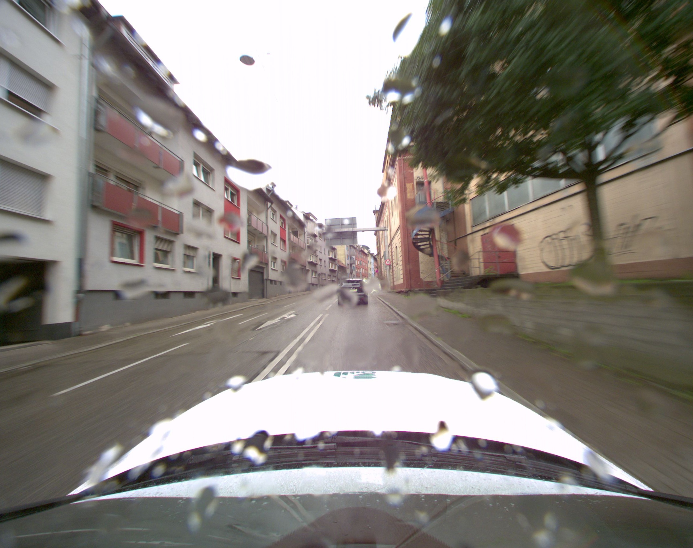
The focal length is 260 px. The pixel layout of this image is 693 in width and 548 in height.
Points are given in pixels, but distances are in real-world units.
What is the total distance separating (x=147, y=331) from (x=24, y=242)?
4.01m

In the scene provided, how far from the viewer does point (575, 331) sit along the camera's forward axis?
4304 mm

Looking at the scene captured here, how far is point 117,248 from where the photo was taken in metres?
10.4

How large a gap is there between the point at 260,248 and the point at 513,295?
2391 centimetres

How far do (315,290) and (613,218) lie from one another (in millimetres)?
43605

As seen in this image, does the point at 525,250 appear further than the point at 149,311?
Yes

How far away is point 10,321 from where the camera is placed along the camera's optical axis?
7930 millimetres

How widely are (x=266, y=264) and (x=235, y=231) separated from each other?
6055 mm

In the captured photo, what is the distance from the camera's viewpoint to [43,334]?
25.6ft

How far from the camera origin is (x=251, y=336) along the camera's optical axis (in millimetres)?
7335

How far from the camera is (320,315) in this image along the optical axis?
11.5 m

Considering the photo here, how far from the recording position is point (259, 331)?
809 centimetres

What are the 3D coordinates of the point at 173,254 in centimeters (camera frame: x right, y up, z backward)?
(-896, 90, -1305)

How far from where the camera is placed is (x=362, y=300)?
48.6ft

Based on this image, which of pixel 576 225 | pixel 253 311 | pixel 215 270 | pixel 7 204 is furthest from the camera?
pixel 215 270

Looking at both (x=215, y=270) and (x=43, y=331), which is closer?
(x=43, y=331)

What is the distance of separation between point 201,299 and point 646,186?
19888 mm

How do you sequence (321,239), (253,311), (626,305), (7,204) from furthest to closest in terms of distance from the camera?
(321,239) → (253,311) → (7,204) → (626,305)

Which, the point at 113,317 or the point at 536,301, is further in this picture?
the point at 113,317

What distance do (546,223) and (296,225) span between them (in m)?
32.7

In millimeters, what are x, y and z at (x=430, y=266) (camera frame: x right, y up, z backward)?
(5980, 432, -19662)

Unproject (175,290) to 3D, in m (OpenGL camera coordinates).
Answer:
(-8.76, -0.88, -12.91)

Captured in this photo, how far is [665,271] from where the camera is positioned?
7.83 m
